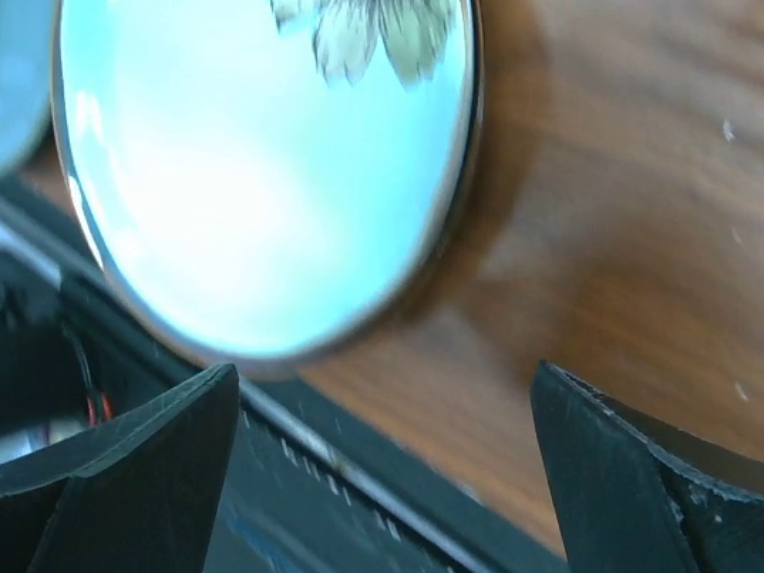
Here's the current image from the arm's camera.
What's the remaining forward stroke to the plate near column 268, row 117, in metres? 0.112 m
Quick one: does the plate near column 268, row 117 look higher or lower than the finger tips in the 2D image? higher
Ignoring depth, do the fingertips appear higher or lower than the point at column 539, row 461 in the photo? higher
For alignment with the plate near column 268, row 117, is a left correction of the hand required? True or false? true
